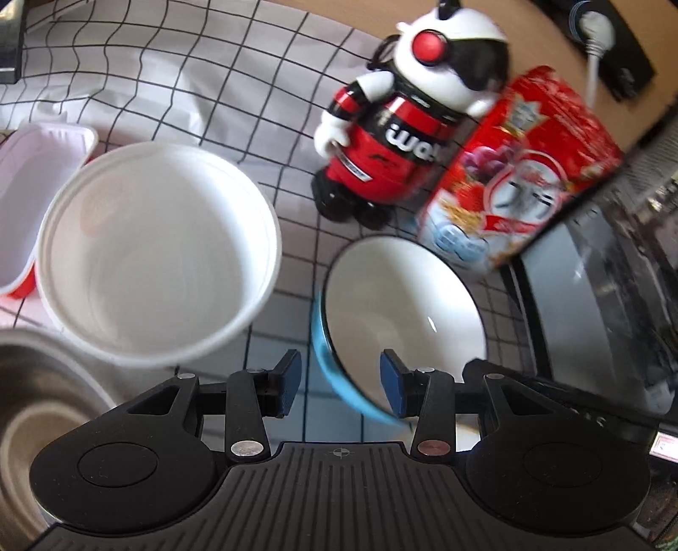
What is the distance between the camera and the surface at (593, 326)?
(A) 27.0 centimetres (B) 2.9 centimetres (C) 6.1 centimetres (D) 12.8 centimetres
A
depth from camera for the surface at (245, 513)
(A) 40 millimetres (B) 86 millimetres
A
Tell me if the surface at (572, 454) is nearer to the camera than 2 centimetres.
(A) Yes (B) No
B
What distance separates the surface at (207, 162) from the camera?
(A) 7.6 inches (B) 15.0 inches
A
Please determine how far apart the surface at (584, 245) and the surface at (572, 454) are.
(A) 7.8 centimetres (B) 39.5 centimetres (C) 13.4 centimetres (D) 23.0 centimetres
B
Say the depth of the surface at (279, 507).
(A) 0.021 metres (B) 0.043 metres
B
